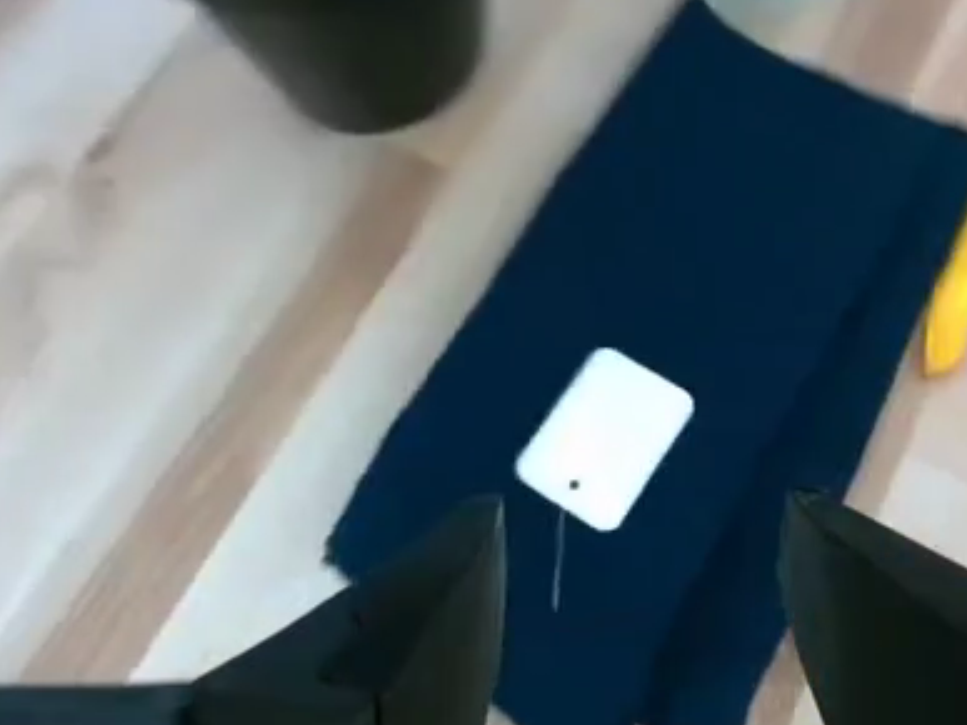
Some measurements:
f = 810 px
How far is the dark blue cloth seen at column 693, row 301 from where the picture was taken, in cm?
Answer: 25.7 centimetres
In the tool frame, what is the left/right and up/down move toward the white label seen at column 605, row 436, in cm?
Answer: 0.3 centimetres right / 4.2 centimetres down
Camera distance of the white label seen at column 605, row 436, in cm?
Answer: 24.3 centimetres
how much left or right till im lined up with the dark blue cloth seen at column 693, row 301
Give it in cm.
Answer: 3.1 centimetres right
